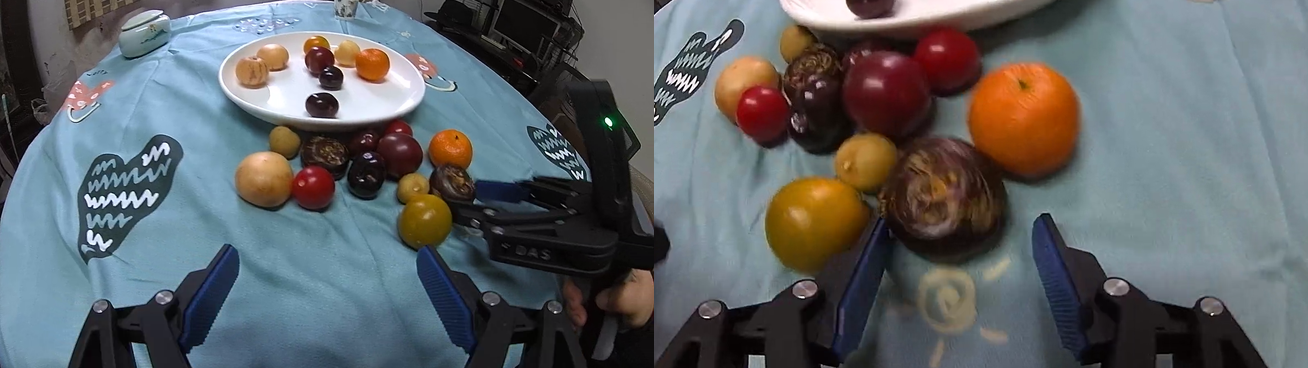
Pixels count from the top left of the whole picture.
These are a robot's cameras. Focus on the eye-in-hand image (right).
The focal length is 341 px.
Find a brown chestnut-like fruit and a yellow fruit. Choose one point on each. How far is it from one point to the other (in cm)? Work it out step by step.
Brown chestnut-like fruit: pixel (945, 199), depth ~ 11.0 cm
Yellow fruit: pixel (816, 222), depth ~ 10.9 cm
Difference in the image plane ~ 4.7 cm
Depth difference = 11.0 - 10.9 = 0.1 cm
Distance = sqrt(difference in the image plane**2 + depth difference**2) = sqrt(4.7**2 + 0.1**2) = 4.7 cm
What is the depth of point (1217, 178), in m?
0.115
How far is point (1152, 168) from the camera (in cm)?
12.6
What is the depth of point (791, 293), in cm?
7.2
